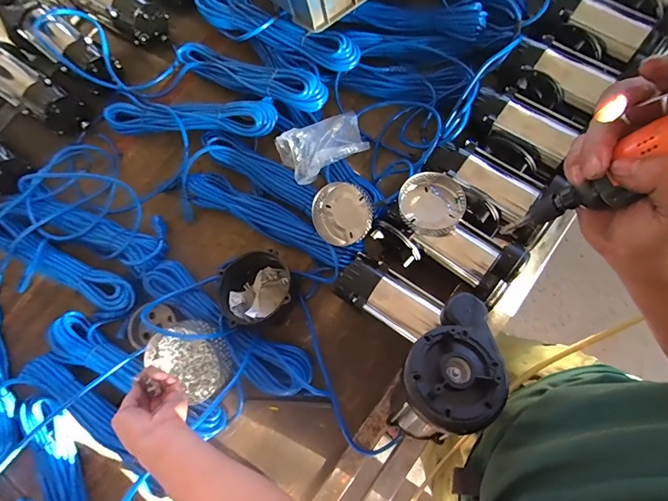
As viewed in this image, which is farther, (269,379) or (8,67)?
(8,67)

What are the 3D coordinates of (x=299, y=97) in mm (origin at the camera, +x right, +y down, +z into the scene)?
(-60, -282, 719)

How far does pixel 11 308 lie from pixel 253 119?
61.1cm

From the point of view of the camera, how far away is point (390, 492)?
62.8 centimetres

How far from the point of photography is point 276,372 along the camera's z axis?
66.8cm

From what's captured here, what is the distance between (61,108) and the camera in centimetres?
87.4

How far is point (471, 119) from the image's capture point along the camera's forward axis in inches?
25.88

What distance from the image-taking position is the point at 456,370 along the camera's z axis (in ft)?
1.41

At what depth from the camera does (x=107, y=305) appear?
2.469ft

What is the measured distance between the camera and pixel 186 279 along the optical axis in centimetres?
74.4

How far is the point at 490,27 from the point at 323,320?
661mm

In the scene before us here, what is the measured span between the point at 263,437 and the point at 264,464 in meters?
0.04

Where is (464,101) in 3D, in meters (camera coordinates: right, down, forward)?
(0.234, -0.265, 0.661)

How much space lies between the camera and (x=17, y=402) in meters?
0.77

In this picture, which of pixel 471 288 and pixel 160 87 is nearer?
pixel 471 288

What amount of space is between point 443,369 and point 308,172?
16.90 inches

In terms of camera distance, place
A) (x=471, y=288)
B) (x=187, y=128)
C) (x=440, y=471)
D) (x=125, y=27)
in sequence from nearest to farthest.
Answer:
(x=471, y=288) → (x=440, y=471) → (x=187, y=128) → (x=125, y=27)

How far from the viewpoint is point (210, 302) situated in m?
0.73

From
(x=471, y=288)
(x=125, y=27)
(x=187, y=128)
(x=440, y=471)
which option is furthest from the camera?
(x=125, y=27)

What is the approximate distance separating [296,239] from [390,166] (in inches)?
8.83

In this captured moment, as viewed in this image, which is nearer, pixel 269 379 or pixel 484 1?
pixel 269 379

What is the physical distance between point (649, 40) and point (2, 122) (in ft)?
4.50

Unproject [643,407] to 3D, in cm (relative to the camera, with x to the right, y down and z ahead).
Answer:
(28.0, 14.2, 31.7)
